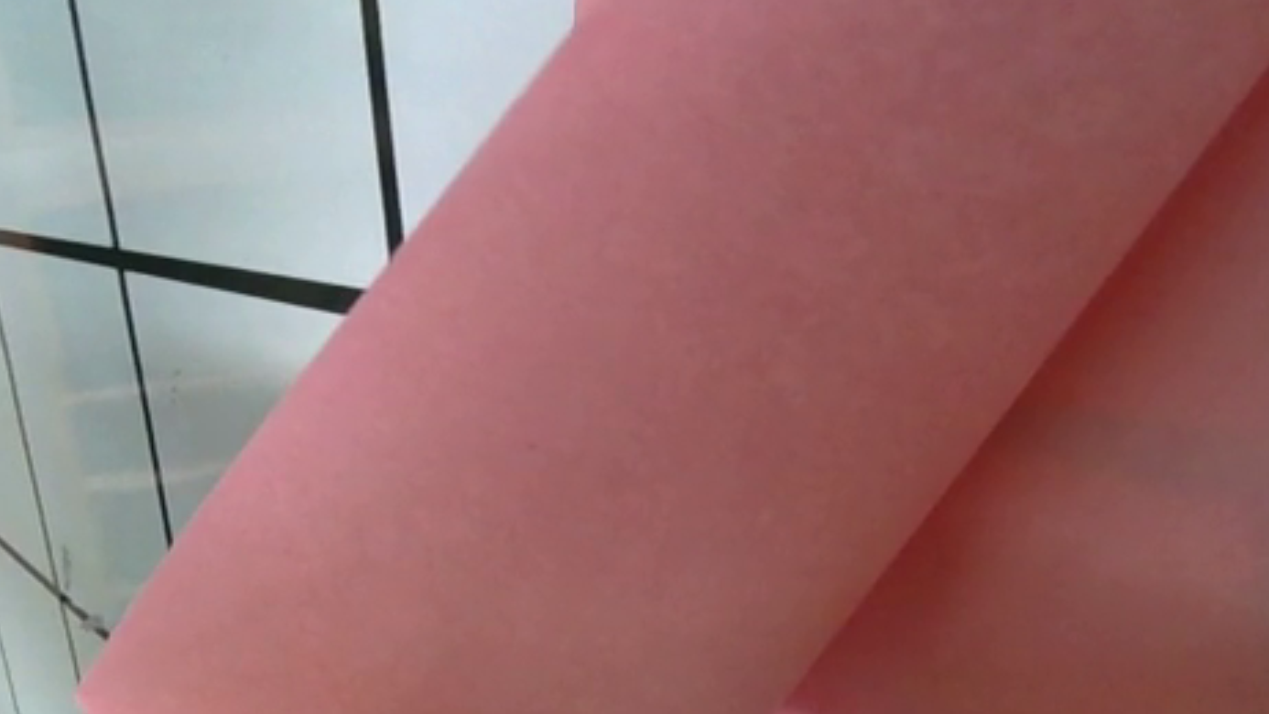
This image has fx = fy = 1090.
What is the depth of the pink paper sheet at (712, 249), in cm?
7.5
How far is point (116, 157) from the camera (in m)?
0.191
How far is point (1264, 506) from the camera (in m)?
0.066
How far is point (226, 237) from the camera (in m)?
0.166
